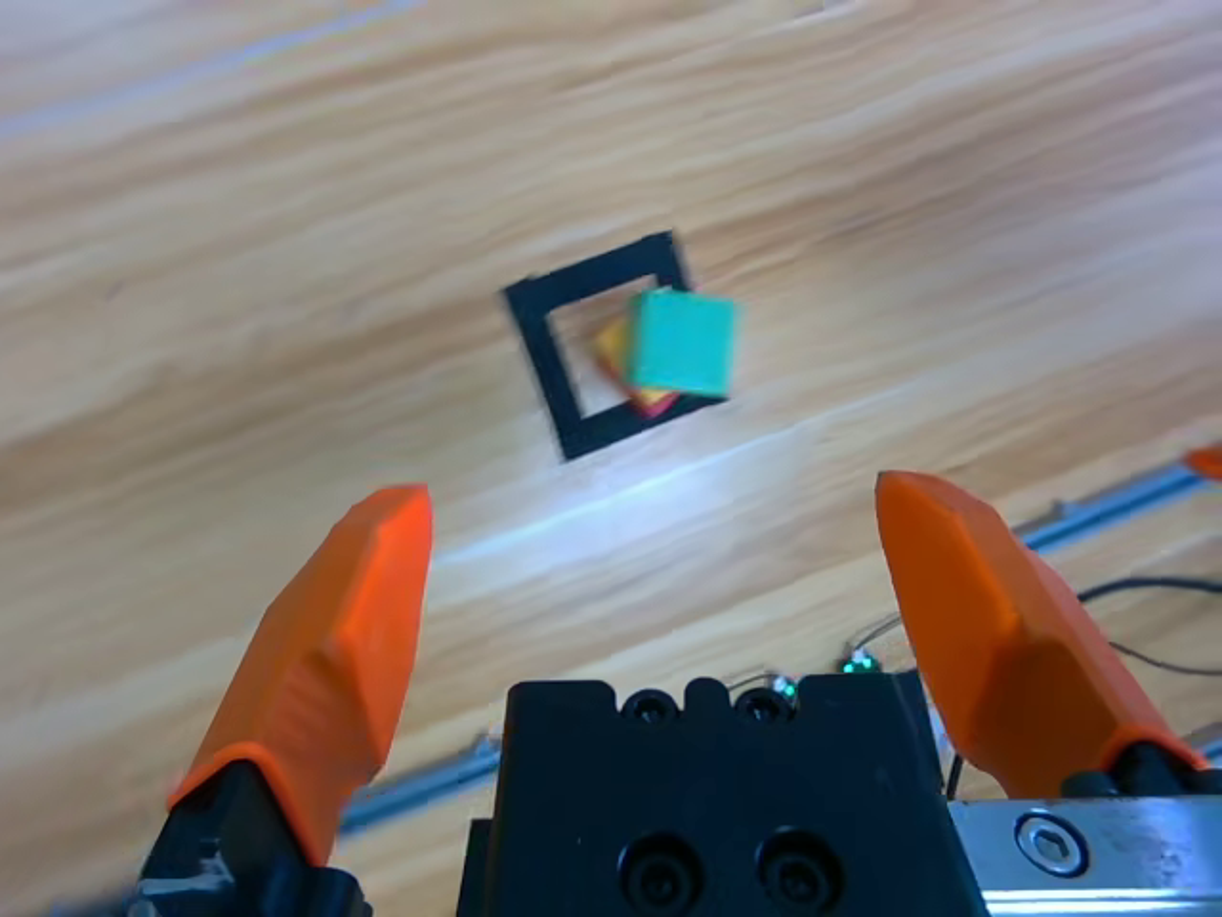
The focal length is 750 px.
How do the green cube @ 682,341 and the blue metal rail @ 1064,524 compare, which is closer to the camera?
green cube

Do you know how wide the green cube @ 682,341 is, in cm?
4.3

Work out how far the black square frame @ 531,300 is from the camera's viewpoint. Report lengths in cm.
41.6

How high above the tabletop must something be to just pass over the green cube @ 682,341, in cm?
11.8

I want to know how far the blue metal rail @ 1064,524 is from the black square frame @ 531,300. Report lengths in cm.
35.8

